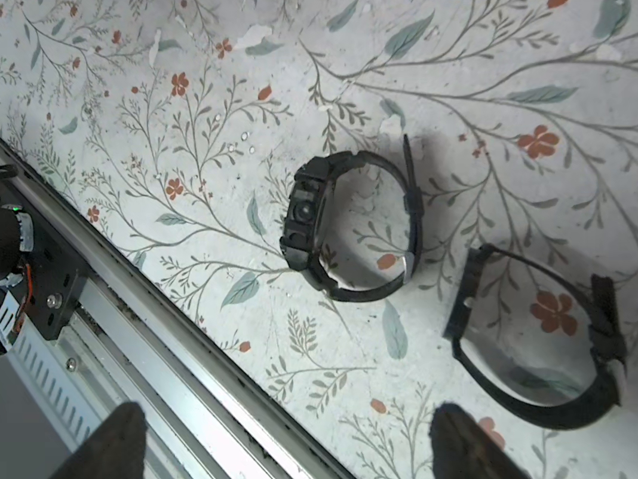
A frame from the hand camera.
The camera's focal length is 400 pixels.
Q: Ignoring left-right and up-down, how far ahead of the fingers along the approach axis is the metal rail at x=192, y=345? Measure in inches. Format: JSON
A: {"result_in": 5}
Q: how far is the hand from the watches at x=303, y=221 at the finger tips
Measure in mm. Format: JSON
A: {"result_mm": 102}
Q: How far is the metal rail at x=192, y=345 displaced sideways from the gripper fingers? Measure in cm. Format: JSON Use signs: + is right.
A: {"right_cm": -7}
